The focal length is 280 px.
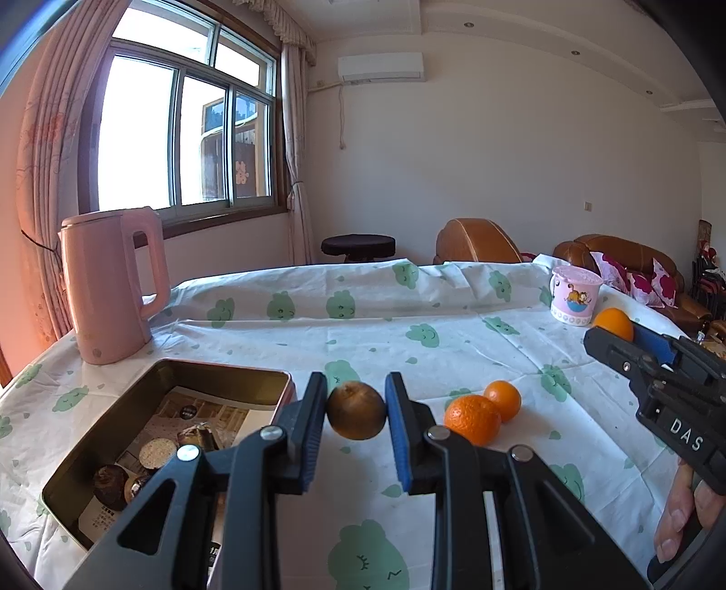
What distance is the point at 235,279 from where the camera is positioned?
431 mm

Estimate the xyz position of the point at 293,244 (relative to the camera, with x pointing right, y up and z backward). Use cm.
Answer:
(-53.6, 57.5, -234.4)

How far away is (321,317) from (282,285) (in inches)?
3.22

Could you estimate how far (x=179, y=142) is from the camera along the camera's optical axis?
3.481ft

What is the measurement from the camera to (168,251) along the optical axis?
1.111 m

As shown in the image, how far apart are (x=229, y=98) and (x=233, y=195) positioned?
0.740 meters

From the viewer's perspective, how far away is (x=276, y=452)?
0.238 feet

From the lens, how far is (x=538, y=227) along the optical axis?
84.18 inches

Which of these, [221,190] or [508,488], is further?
[221,190]

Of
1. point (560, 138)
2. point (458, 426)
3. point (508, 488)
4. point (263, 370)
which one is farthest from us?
point (560, 138)

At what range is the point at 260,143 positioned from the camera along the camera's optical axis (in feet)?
6.297

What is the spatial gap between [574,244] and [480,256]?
1.593 meters

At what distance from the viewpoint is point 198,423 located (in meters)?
0.209

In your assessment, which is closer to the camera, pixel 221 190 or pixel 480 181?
pixel 221 190

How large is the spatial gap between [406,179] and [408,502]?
99.31 inches

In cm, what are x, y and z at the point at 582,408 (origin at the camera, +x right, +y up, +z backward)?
(22.8, -9.8, -19.5)

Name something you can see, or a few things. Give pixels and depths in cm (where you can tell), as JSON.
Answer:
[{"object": "pink kettle", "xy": [111, 286]}, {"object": "pink cup", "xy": [574, 295], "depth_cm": 35.3}, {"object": "bench", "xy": [454, 345], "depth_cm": 33.4}, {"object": "open tin", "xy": [218, 370], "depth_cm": 22.4}, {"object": "brown round fruit", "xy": [356, 410], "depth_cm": 10.6}]

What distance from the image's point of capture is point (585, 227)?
6.502 ft
